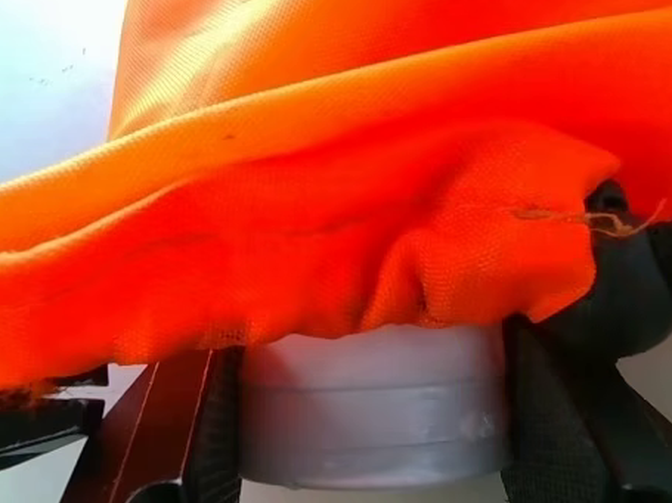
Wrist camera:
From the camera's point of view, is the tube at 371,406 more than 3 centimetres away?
yes
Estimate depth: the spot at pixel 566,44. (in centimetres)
6.7 centimetres
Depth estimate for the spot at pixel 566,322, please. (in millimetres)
72 millimetres
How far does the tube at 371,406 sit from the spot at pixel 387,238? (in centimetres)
2.1 centimetres
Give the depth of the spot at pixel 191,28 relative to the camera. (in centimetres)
10.4 centimetres
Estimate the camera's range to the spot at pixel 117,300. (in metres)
0.061 metres
